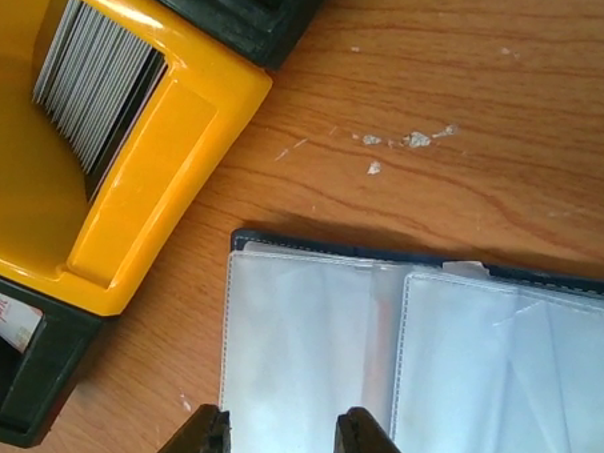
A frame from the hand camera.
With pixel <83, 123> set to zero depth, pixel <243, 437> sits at -0.053 m.
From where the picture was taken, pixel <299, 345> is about 0.168 m away.
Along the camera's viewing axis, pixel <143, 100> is 0.201 m out.
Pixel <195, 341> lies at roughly 0.224 m from the camera.
